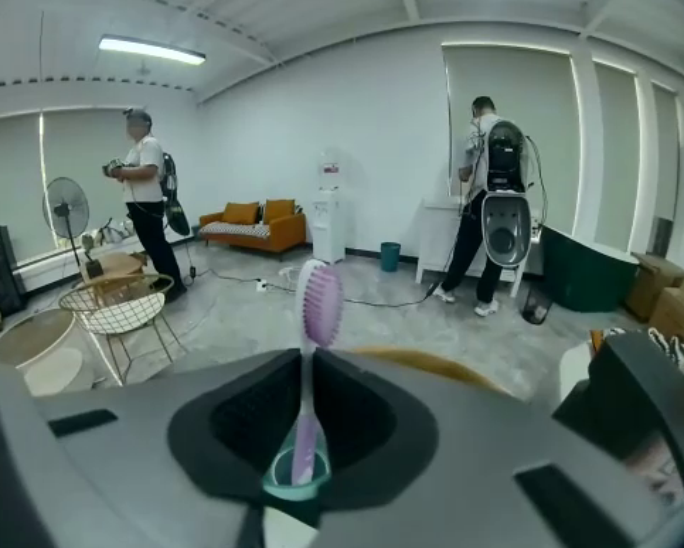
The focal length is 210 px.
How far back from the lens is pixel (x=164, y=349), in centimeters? Around 81.1 cm.
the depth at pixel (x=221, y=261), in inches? Around 98.8 in.
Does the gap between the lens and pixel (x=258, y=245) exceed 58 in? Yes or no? Yes.
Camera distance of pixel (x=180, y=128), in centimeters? Around 249.2 cm.
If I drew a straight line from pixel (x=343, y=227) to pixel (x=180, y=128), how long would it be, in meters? Around 3.327 m.
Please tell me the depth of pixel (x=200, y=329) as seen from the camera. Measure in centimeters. Around 135.9 cm.
